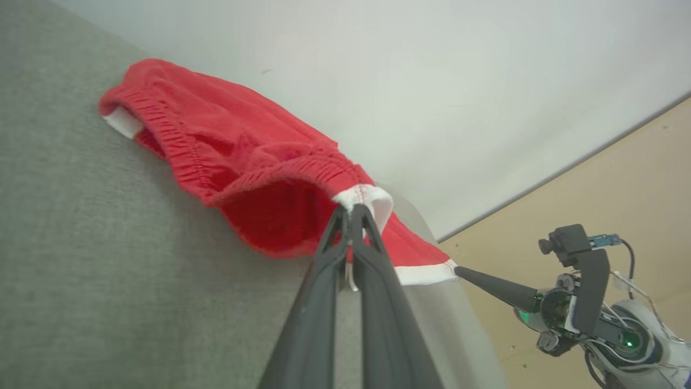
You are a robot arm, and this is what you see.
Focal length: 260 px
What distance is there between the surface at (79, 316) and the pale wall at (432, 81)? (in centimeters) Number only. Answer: 62.5
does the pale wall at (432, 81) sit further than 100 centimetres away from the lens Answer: No
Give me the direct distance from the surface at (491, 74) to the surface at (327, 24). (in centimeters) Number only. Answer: 40.0
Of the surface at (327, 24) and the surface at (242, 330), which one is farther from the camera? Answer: surface at (327, 24)
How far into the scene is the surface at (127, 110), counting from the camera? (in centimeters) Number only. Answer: 16.5
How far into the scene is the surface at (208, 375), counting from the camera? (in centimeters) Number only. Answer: 12.0
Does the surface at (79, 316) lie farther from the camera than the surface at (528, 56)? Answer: No
